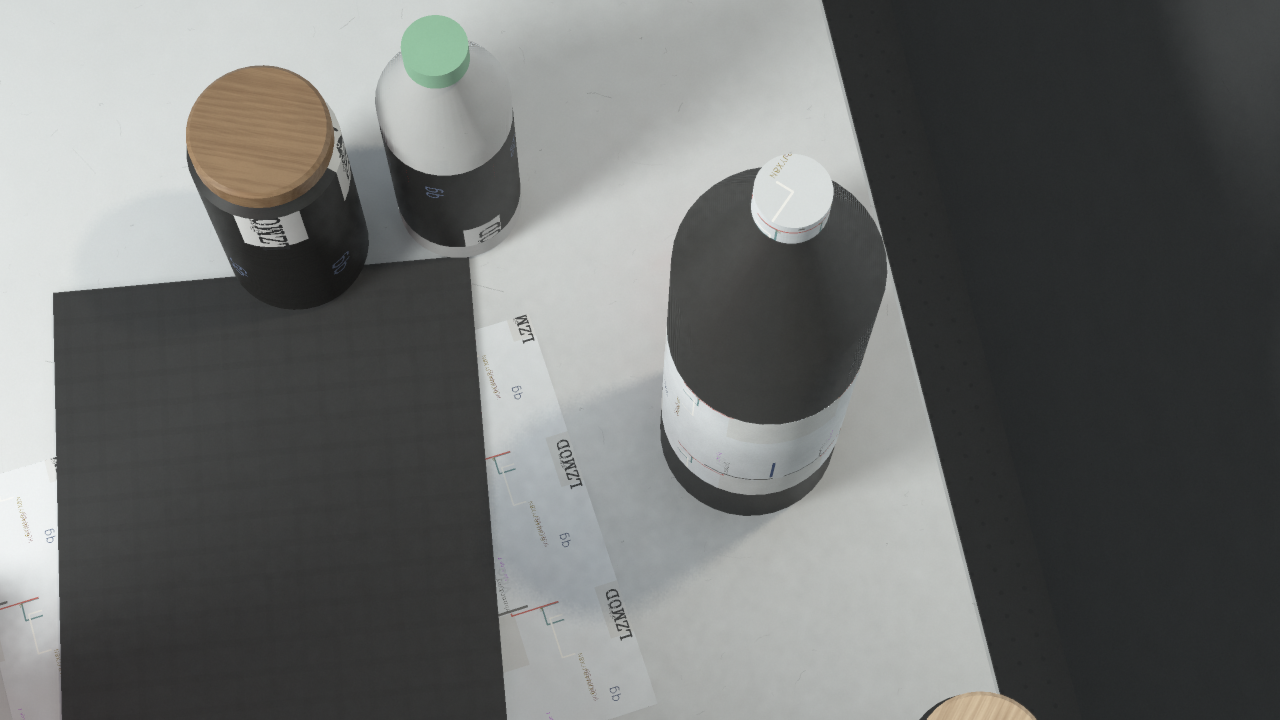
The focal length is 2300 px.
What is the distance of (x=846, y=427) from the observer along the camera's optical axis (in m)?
1.156

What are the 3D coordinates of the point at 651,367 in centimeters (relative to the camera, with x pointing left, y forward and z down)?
(-0.6, 116.5, 0.4)

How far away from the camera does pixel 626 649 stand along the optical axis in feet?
3.671

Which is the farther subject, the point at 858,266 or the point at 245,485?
the point at 245,485

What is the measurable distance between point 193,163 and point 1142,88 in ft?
2.406

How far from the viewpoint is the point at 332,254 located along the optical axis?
3.667 feet

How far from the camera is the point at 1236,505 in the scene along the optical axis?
4.926 feet

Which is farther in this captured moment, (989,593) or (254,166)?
(989,593)

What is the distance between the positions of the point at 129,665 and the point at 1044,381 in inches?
40.35

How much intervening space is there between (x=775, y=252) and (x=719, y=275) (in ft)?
0.108

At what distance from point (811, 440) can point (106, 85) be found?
17.22 inches

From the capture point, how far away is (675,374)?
39.78 inches

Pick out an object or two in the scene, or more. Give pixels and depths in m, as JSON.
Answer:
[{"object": "bottle", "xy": [449, 139], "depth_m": 1.054}]

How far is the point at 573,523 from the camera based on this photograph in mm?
1139

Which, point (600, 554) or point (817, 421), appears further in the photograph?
point (600, 554)

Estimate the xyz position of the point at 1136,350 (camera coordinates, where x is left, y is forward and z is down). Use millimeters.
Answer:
(-358, 1658, -7)

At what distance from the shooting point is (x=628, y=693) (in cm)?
111.2

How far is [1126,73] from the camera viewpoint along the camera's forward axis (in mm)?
1559
